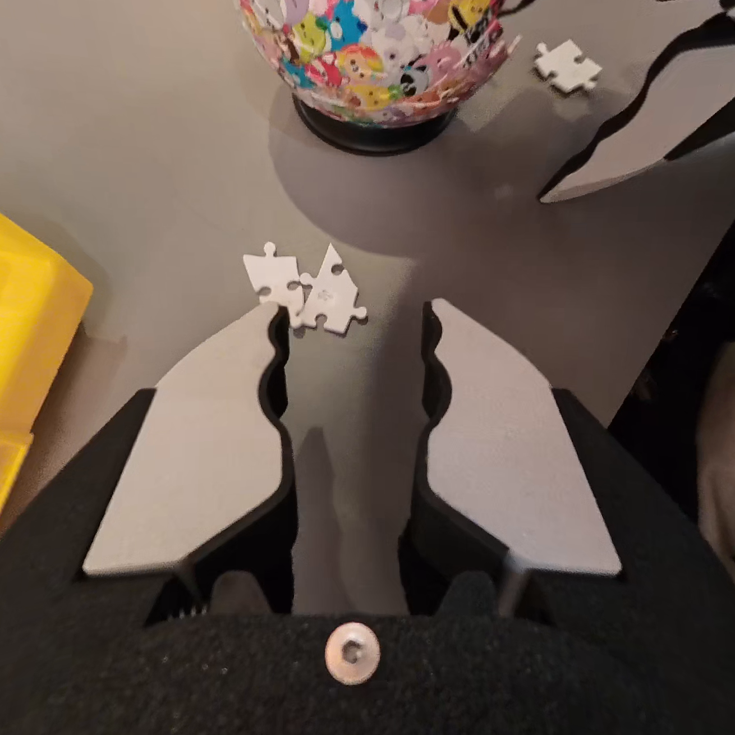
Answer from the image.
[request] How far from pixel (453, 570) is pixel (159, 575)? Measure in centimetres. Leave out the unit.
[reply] 4.4
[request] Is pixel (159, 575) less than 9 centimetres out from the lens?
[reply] yes
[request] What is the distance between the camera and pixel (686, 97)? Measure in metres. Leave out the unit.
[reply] 0.160
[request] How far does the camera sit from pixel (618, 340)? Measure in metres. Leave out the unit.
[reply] 0.213
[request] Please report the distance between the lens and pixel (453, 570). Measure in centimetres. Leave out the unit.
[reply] 7.4
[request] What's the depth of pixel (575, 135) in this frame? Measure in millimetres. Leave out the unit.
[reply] 237
